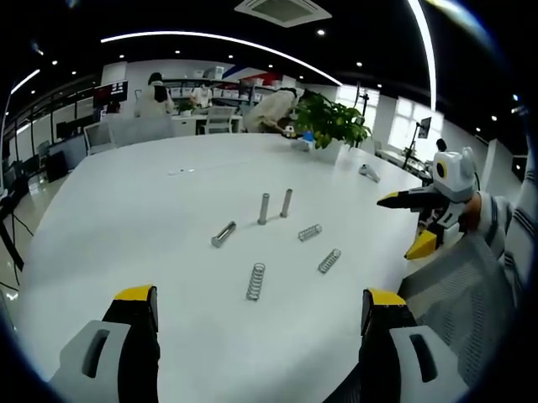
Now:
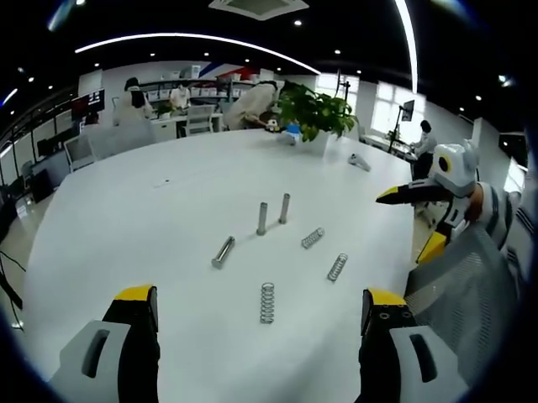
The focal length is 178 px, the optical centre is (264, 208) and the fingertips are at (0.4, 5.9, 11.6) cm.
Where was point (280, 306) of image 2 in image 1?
[269, 287]
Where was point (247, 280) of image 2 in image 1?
[241, 260]
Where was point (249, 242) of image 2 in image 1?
[249, 229]
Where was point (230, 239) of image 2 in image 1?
[232, 224]
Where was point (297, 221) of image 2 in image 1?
[297, 216]
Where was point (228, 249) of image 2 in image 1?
[228, 232]
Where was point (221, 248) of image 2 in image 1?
[222, 230]
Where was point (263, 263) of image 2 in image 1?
[259, 247]
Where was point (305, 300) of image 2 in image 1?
[294, 285]
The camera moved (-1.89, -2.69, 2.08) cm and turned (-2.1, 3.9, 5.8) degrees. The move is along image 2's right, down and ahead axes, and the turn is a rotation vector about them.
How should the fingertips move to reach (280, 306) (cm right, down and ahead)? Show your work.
Same point in image 1: (269, 287)
Lens distortion: too large to triangulate
Estimated depth ~ 19.4 cm
Right of the camera ~ 2.0 cm
Down from the camera ~ 11.9 cm
From the fingertips = (right, down, depth) - fingertips = (2.0, 11.9, 19.4) - (0.4, 5.9, 11.6) = (1.6, 6.0, 7.8) cm
If I closed now, would that point be between the fingertips? no
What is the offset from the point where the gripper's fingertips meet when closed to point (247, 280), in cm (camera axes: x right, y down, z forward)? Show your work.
Same point in image 1: (241, 260)
Lens distortion: too large to triangulate
Estimated depth ~ 22.3 cm
Right of the camera ~ -2.2 cm
Down from the camera ~ 9.6 cm
From the fingertips = (right, down, depth) - fingertips = (-2.2, 9.6, 22.3) - (0.4, 5.9, 11.6) = (-2.6, 3.7, 10.7) cm
If I closed now, would that point be between the fingertips? no
